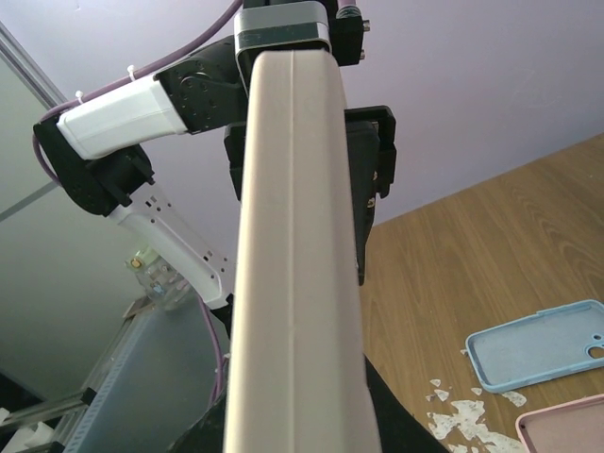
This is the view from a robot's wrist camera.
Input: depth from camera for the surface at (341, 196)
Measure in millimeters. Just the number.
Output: 64
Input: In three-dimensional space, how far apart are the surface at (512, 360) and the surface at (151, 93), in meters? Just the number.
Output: 0.459
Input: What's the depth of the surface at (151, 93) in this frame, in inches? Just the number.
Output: 12.6
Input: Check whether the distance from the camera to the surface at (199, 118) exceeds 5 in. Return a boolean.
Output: True
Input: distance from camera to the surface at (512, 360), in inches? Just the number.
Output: 16.0
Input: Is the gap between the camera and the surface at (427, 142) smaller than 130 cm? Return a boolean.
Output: True
